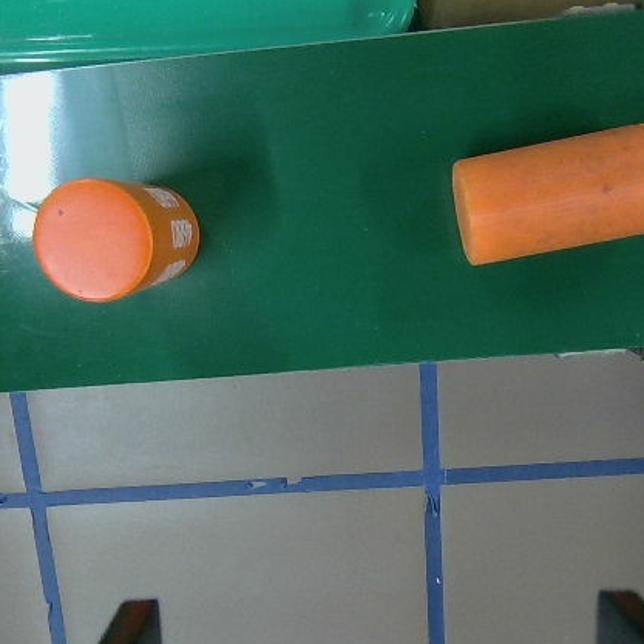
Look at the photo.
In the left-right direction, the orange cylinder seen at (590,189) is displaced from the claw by 95 millimetres to the right.
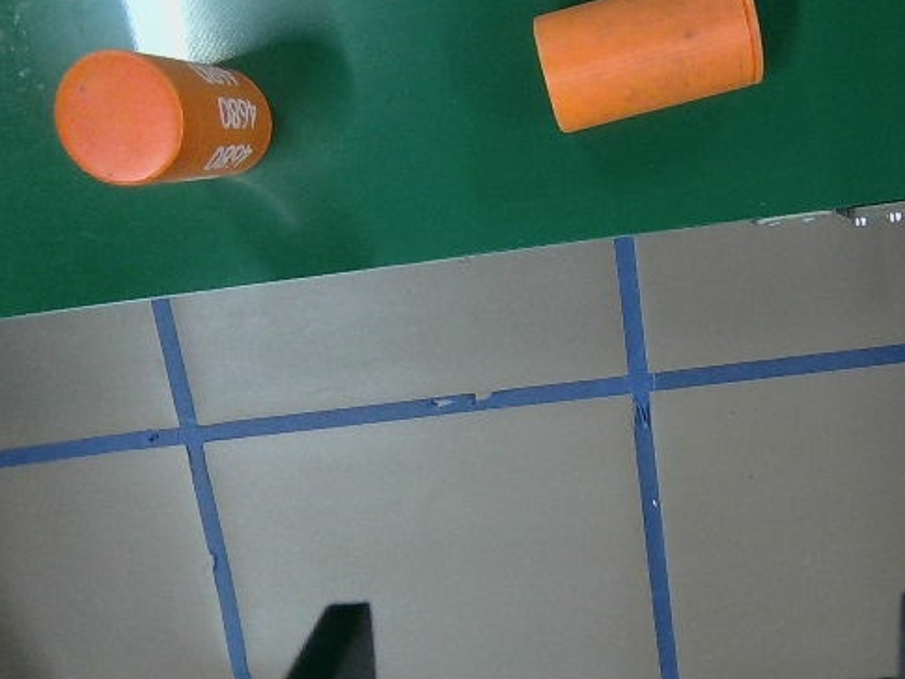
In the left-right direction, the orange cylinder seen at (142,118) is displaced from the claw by 156 millimetres to the left.
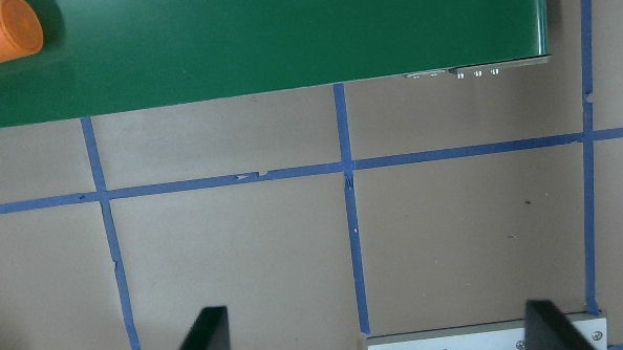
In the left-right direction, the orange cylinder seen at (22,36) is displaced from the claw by 247 millimetres to the left.
